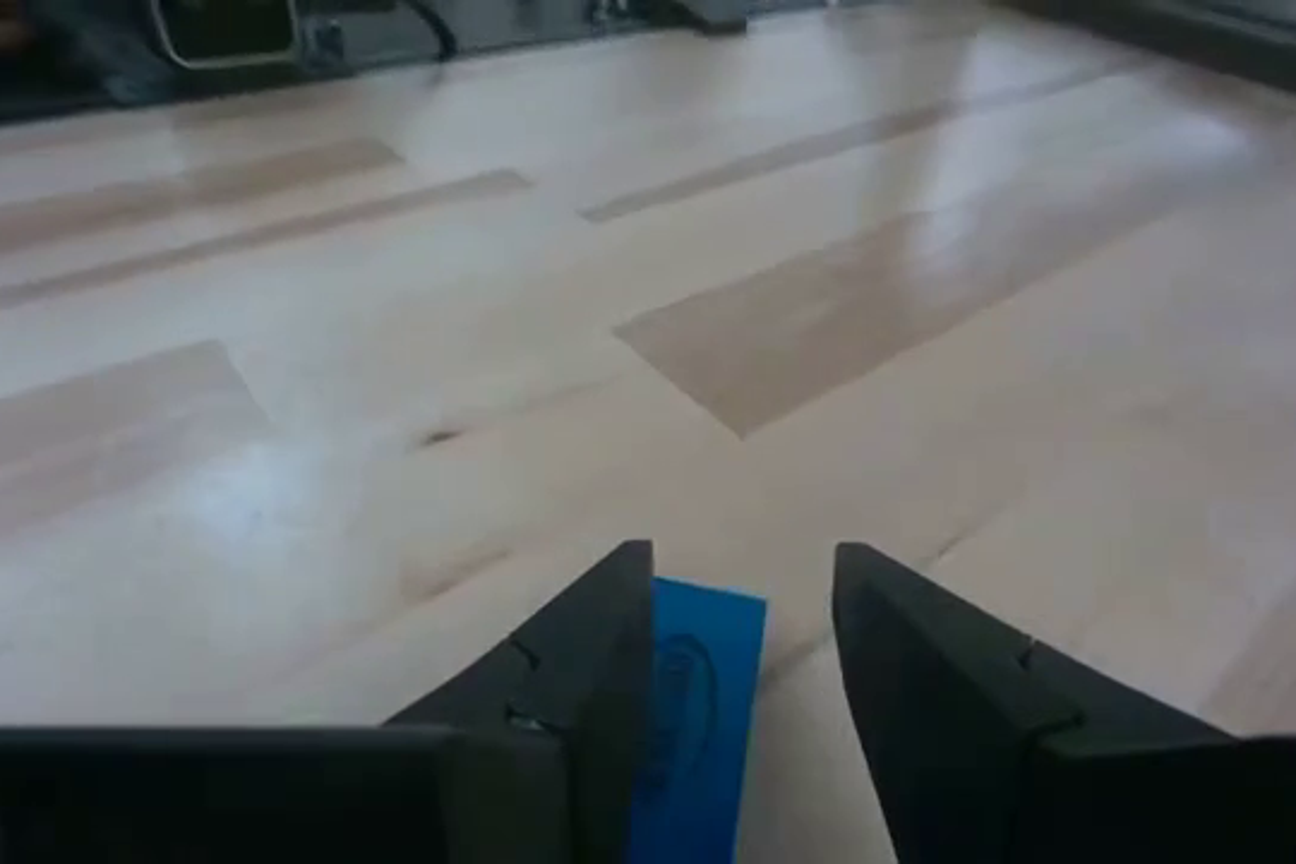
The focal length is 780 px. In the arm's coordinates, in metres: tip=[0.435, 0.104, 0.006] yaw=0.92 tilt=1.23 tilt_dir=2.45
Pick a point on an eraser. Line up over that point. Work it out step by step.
Eraser: at (694, 692)
Where the gripper would land: (740, 593)
Gap right in the picture: about -0.006 m
Gap up in the picture: about -0.016 m
Picture right, in the arm's axes = (cos(yaw), sin(yaw)) = (cos(0.92), sin(0.92)) = (0.606, 0.796)
Picture up, in the arm's axes = (-sin(yaw), cos(yaw)) = (-0.796, 0.606)
Move = gap right * picture right + gap up * picture up = -0.006 * (0.606, 0.796) + (-0.016) * (-0.796, 0.606) = (0.009, -0.014) m
Goal = tip + move = (0.435, 0.104) + (0.009, -0.014) = (0.444, 0.090) m
Distance to move = sqrt(0.009^2 + (-0.014)^2) = 0.017 m
Lined up to begin with (within 0.02 m)? 0.017 < 0.02, so yes
